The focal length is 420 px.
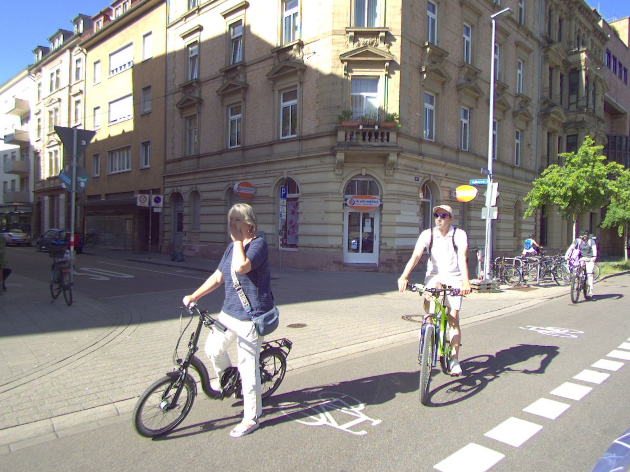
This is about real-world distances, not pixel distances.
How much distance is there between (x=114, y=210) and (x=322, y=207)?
22046 mm

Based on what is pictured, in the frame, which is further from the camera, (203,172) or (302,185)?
(203,172)

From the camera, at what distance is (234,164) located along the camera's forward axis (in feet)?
63.9

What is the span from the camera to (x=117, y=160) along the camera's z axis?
2737 centimetres

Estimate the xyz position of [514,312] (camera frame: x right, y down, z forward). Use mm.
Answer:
(4167, 1546, 9003)

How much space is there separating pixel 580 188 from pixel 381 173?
10042mm

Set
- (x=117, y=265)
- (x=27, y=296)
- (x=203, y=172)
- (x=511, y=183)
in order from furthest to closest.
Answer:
(x=511, y=183), (x=203, y=172), (x=117, y=265), (x=27, y=296)

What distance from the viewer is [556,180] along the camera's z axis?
20676 mm

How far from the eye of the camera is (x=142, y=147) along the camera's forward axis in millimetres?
25233

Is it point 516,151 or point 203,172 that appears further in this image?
point 516,151

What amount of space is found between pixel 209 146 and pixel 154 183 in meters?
5.37

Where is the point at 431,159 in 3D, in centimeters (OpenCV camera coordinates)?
(476, -305, 1750)

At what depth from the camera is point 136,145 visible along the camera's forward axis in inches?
1003

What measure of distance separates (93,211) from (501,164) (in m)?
27.5

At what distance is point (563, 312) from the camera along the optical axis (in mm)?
9097

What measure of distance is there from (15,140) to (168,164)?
79.8 ft

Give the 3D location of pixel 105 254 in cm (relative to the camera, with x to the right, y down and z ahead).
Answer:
(-1217, 102, 2368)

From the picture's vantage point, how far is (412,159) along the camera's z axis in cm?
1689

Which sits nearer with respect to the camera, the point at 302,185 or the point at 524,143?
the point at 302,185

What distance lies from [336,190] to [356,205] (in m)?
0.97

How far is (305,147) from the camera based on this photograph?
17.1 m

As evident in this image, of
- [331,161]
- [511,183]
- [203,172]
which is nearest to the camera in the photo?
[331,161]

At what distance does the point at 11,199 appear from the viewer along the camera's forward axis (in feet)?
122
